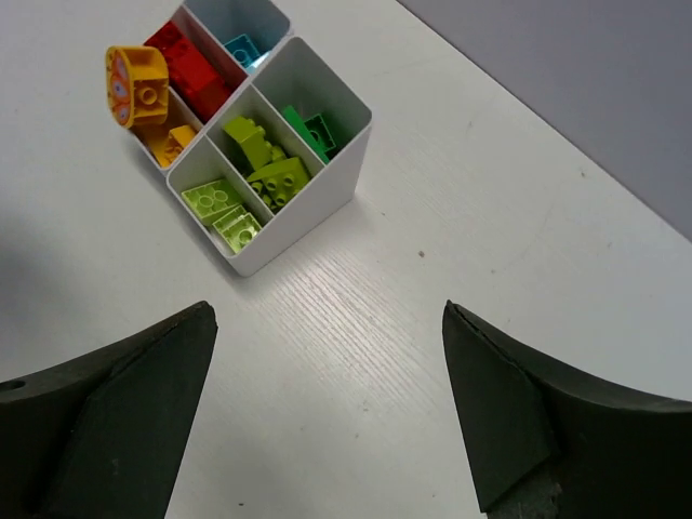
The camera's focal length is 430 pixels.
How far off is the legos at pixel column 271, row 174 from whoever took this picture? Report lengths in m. 0.337 m
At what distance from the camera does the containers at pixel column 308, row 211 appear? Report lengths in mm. 361 mm
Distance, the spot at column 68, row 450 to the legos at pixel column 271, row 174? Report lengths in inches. 11.2 in
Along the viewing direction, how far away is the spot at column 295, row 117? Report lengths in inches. 12.9 in
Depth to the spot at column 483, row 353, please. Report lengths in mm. 107 mm
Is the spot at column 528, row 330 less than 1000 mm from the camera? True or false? True
